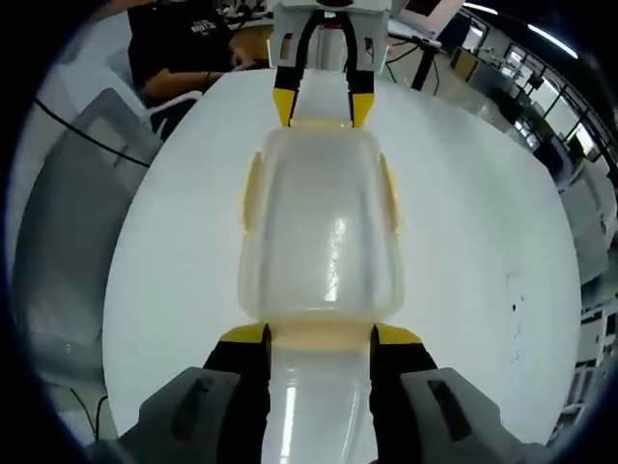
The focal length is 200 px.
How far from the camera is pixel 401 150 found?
0.881 ft

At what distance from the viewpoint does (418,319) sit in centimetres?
18.1

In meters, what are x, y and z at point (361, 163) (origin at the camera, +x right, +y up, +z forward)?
(0.052, 0.084, 0.224)

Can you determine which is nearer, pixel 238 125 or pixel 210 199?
pixel 210 199

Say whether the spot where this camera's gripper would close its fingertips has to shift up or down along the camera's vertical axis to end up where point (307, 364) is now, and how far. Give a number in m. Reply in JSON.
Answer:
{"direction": "down", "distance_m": 0.064}

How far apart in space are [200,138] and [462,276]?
41.9 centimetres

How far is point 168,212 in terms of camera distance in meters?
0.209

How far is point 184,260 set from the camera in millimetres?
189

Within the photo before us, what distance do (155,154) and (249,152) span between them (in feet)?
0.635

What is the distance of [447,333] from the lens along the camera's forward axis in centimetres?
17.5

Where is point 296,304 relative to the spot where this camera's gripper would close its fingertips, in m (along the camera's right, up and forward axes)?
(-0.027, 0.001, 0.028)

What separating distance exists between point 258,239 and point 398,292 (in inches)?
5.74

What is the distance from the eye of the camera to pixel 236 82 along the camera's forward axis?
1.101ft

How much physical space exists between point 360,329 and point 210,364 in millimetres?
82

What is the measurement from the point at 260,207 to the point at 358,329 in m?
0.145

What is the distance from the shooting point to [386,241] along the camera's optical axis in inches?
7.76

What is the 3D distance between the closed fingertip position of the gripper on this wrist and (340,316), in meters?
0.029

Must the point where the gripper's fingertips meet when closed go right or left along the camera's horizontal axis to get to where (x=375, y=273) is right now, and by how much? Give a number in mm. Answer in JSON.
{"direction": "right", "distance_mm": 41}

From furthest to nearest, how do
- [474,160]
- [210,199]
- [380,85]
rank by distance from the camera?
[380,85], [474,160], [210,199]

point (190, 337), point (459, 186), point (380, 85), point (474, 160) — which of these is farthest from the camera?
point (380, 85)

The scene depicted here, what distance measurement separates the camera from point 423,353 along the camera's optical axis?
0.235ft

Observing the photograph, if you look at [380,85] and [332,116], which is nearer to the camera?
[332,116]

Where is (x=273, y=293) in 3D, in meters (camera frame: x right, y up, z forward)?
(-0.035, -0.047, 0.161)

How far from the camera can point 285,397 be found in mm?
147

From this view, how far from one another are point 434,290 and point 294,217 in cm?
16.9

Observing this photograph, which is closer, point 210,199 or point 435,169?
point 210,199

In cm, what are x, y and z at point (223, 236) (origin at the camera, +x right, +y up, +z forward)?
(-9.9, -0.1, 20.3)
